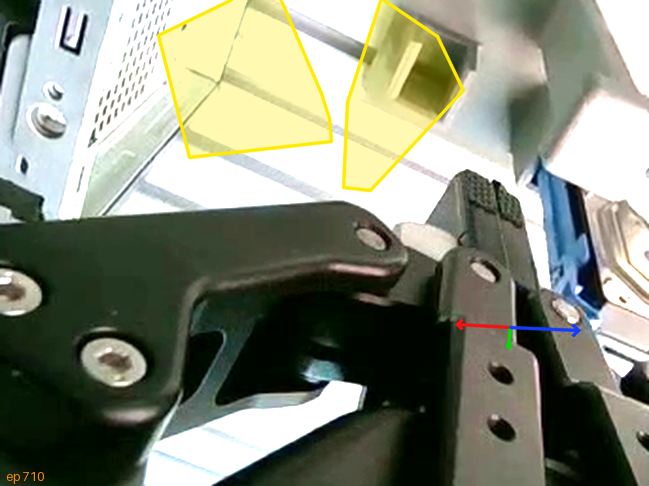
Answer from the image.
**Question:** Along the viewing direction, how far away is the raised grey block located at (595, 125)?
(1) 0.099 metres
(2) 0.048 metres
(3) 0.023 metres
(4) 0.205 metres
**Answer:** (4) 0.205 metres

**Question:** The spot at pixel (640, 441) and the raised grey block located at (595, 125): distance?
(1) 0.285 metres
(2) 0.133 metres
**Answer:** (2) 0.133 metres

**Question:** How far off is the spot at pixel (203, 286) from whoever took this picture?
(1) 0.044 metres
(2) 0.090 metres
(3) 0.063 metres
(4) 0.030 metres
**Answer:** (2) 0.090 metres

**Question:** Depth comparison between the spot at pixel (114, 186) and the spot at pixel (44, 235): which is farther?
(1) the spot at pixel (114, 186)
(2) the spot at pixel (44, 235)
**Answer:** (1) the spot at pixel (114, 186)

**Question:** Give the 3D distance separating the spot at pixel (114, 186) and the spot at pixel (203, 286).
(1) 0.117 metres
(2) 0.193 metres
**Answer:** (2) 0.193 metres

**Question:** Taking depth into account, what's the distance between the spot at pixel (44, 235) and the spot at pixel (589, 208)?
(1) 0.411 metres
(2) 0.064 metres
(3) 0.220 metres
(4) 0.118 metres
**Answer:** (3) 0.220 metres

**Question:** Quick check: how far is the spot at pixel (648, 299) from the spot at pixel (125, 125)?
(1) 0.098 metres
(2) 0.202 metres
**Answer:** (2) 0.202 metres

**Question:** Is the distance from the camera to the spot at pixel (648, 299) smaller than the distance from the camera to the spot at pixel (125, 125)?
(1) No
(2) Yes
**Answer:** (2) Yes

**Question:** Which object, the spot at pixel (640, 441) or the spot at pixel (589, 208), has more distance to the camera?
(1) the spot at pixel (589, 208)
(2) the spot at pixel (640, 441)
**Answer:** (1) the spot at pixel (589, 208)

